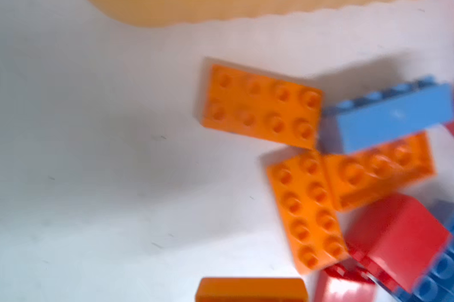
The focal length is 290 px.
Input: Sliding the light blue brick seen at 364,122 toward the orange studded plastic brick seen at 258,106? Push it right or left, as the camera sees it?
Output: left
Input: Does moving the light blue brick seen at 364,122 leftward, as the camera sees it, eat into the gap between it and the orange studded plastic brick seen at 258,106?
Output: yes
